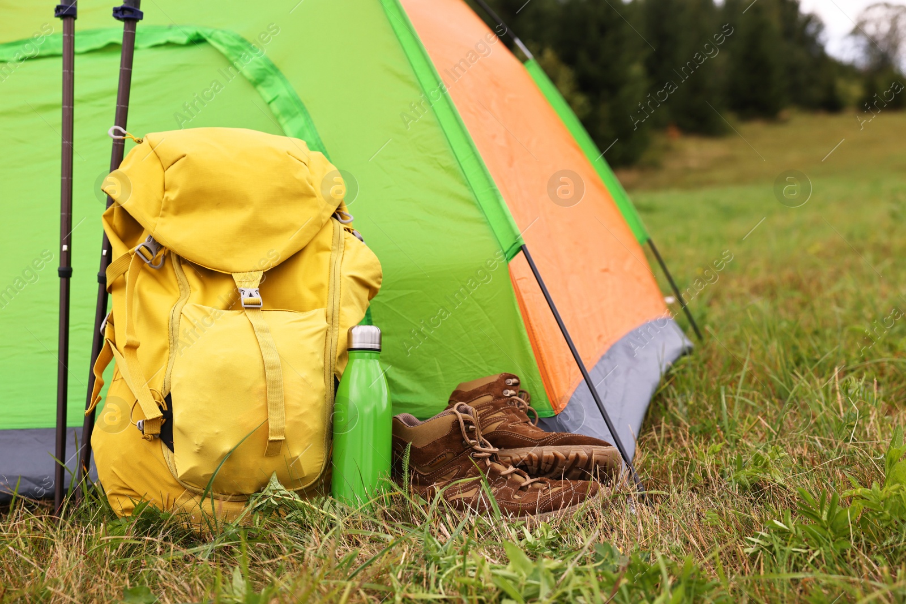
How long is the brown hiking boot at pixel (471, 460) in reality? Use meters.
0.31 meters
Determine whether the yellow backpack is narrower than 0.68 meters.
yep
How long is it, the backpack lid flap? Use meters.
0.33 meters
